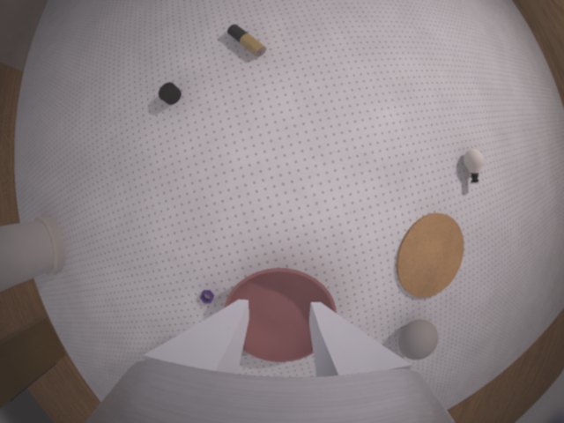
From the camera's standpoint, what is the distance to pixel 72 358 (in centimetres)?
23.7

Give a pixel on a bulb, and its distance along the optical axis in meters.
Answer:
(473,163), 0.187 meters

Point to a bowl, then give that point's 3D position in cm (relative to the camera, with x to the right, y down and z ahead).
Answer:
(279, 312), at (-0.2, 10.2, 21.7)

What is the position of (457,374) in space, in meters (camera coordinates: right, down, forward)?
(0.295, 0.275, 0.233)

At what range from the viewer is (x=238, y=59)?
200mm

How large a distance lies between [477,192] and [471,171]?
1.48 inches

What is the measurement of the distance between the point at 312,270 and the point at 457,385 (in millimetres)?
380

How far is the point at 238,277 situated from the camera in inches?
8.58

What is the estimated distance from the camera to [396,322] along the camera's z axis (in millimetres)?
222

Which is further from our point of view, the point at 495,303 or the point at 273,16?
the point at 495,303

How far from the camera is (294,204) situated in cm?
21.2

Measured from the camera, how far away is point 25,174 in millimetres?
210

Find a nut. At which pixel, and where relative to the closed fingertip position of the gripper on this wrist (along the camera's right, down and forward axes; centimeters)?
[204, 299], offset (-7.8, 2.6, 7.7)

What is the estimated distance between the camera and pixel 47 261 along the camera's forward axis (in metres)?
0.187

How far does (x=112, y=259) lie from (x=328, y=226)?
0.251m

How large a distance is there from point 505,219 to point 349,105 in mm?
272

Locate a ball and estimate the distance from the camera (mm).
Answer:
(418, 339), 182 mm

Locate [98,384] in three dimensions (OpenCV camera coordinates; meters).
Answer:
(-0.345, 0.325, 0.240)

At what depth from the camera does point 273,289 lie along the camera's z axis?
21.5 centimetres

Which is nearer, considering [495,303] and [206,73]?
[206,73]

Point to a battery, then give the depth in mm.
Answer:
(247, 40), 185 mm

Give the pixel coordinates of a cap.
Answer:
(169, 93)
